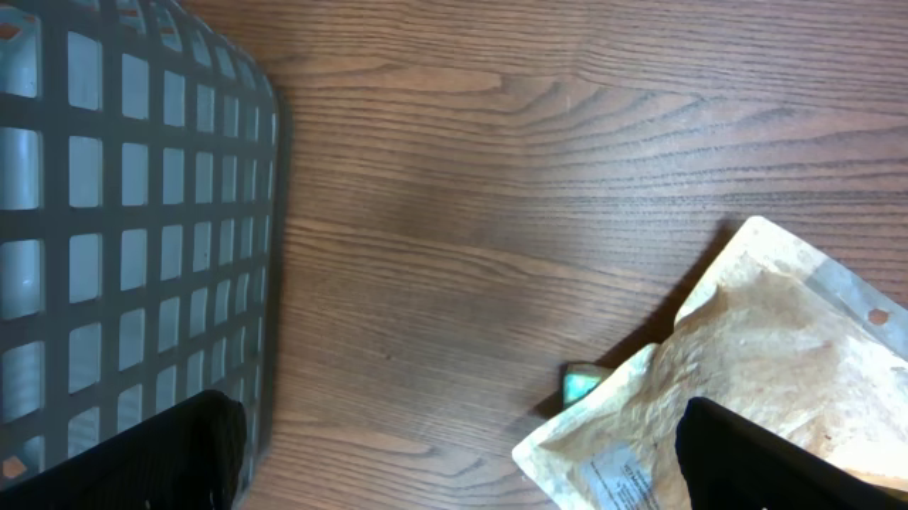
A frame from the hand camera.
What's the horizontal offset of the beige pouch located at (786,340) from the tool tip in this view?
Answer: Roughly 17.2 cm to the right for the beige pouch located at (786,340).
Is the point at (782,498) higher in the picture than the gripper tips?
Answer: No.
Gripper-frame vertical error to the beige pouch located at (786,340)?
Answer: The up/down move of the end effector in its own frame that lines it up with the beige pouch located at (786,340) is 7.1 cm down.
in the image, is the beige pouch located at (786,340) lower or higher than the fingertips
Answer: The beige pouch located at (786,340) is higher in the image.
